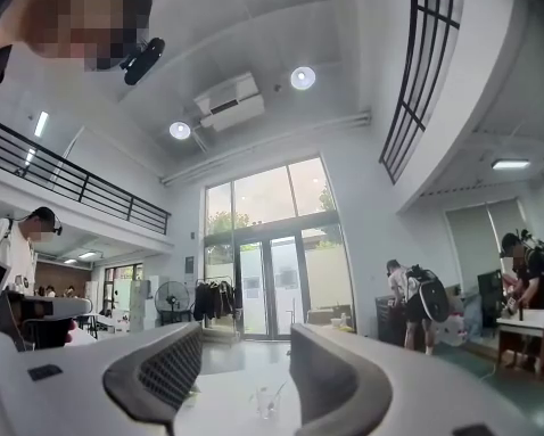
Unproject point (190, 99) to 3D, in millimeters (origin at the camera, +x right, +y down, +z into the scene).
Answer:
(-1996, -3211, 3822)

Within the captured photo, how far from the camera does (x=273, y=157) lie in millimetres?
4565

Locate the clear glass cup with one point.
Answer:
[266,404]

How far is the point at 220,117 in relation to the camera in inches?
151.20

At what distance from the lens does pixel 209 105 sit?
3.192m

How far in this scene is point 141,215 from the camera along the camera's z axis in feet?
12.779

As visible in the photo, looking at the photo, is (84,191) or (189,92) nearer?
(84,191)

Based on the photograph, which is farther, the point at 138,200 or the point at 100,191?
the point at 138,200

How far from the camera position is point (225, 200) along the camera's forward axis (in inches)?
190.61

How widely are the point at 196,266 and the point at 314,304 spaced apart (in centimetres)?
295.3

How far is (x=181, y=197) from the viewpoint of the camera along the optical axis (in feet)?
16.274

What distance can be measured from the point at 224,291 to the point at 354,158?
4276 millimetres

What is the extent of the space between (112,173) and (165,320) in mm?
4019

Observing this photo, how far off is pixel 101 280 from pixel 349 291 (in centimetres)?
895.1

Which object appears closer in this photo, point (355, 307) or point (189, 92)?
point (355, 307)

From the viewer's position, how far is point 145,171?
4285 millimetres

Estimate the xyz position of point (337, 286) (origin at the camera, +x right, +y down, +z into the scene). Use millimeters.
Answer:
(1370, 1350, 3293)

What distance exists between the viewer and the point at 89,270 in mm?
4787
